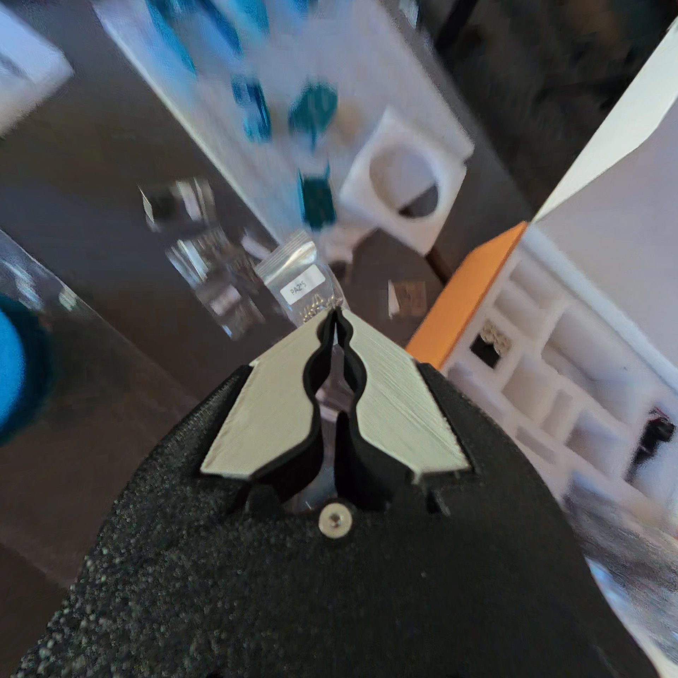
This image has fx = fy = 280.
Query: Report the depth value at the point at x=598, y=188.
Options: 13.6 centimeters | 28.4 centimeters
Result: 28.4 centimeters
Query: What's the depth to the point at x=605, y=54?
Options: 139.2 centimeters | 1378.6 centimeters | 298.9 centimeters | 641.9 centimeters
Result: 139.2 centimeters
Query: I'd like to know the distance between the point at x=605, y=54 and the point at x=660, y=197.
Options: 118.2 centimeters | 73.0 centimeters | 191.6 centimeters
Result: 191.6 centimeters
